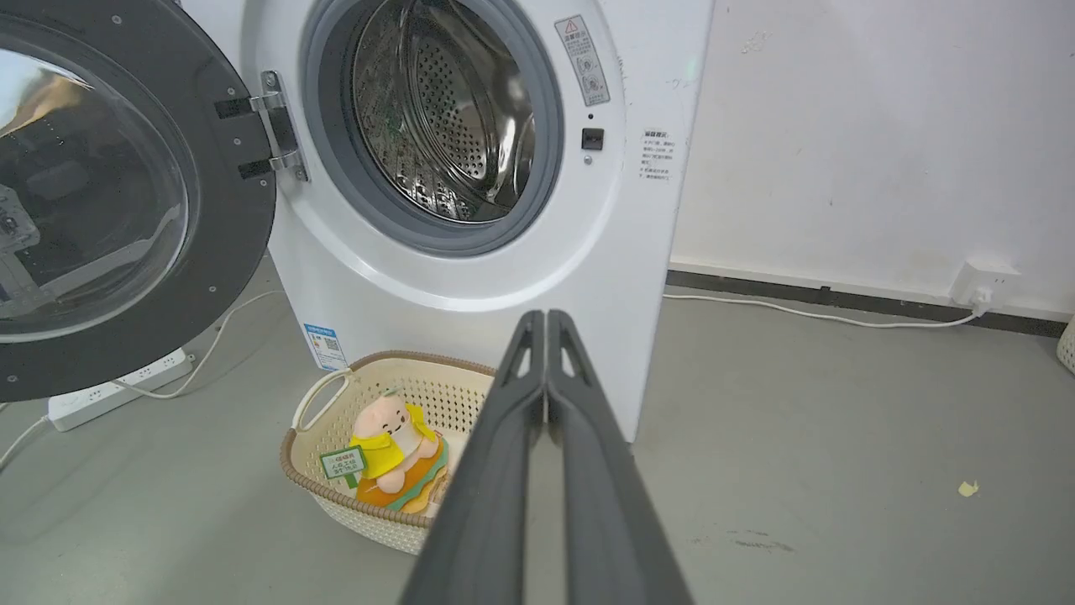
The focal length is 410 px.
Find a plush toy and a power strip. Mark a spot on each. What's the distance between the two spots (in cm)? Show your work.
Plush toy: at (405, 448), depth ≈ 54.7 cm
Power strip: at (76, 406), depth ≈ 73.5 cm
Difference across the image ≈ 69.5 cm
Depth difference = 73.5 - 54.7 = 18.8 cm
Total distance = √(difference across the image² + depth difference²) = √(69.5² + 18.8²) = 72.0 cm
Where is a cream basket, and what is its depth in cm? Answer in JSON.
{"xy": [442, 383], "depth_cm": 64.9}
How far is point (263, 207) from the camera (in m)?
0.54
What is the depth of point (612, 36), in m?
0.36
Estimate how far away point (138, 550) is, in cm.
54.3
